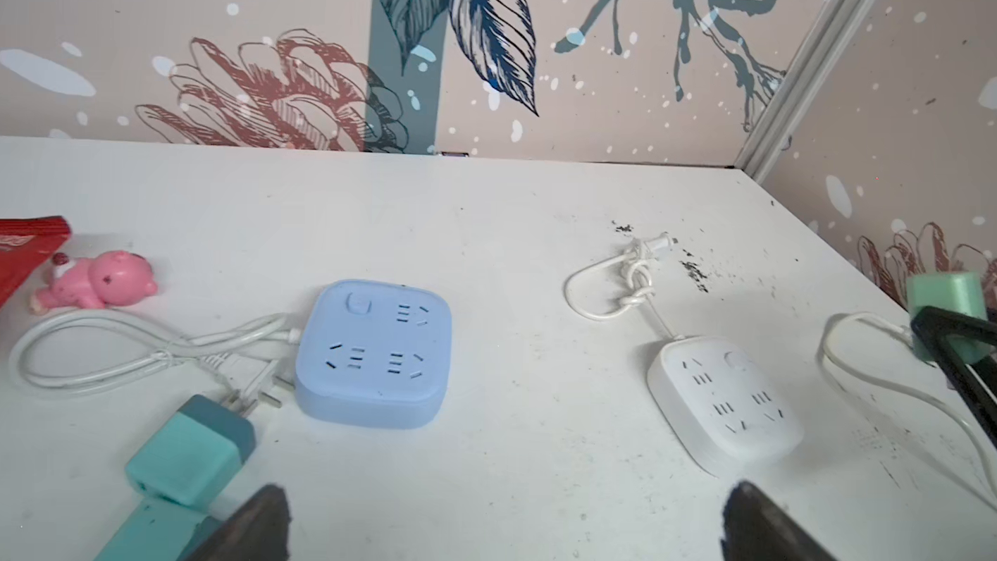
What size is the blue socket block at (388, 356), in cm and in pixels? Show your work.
True size ≈ 9.7 cm
Edges: (300, 344), (449, 365)
Size in pixels = √((449 - 300)² + (365 - 344)²) = 150 px
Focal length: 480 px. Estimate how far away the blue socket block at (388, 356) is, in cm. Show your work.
Depth = focal length · true size / size in pixels = 480 · 9.7 / 150 = 31.0 cm
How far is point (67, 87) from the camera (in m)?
0.439
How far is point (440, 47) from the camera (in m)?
0.549
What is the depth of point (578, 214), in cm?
56.7
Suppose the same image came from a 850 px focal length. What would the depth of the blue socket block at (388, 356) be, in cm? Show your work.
Depth = focal length · true size / size in pixels = 850 · 9.7 / 150 = 55.0 cm
